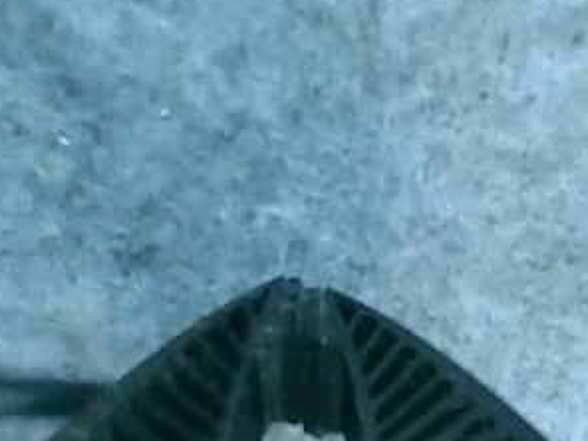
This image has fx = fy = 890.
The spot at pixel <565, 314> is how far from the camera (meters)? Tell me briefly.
It's roughly 0.129 m from the lens.
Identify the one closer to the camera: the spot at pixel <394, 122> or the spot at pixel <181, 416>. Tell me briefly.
The spot at pixel <181, 416>, I think.
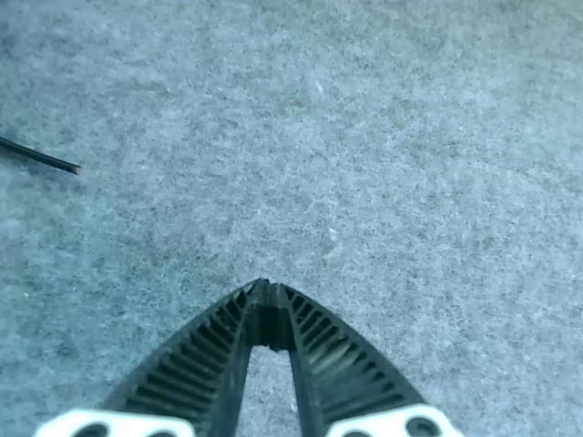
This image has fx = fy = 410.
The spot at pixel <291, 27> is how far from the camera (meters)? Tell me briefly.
It's roughly 0.191 m from the lens.
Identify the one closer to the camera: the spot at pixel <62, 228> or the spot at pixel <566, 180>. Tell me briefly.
The spot at pixel <62, 228>, I think.
